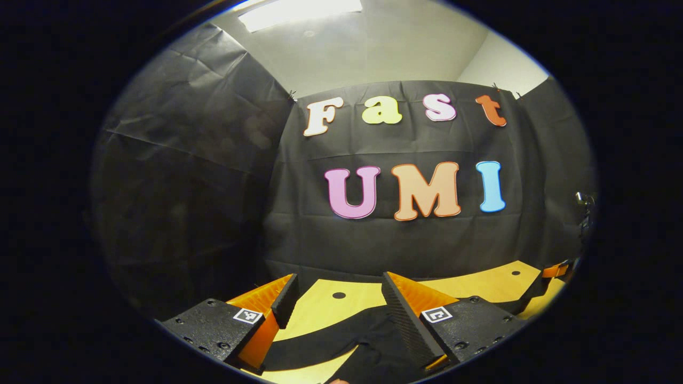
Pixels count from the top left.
Tell me the distance from the camera to point column 442, row 201. In inches, please.
=> 26.6 inches or so.
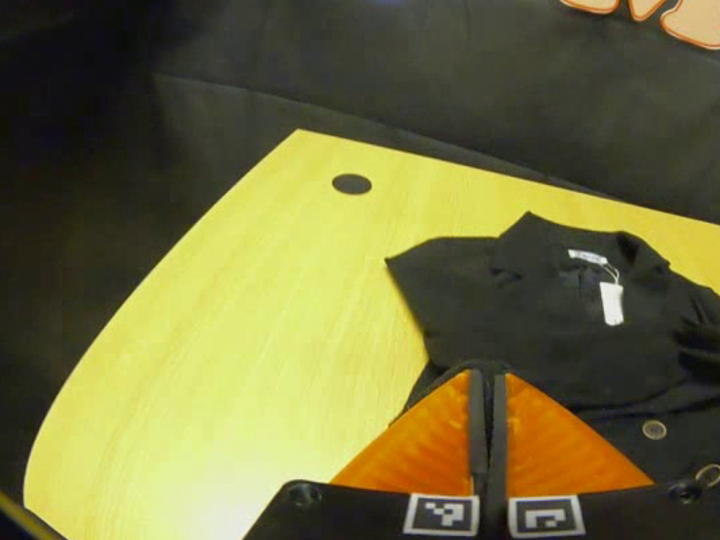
Tell me the distance from the camera to point column 461, row 483. In inches, please.
=> 3.4 inches or so.
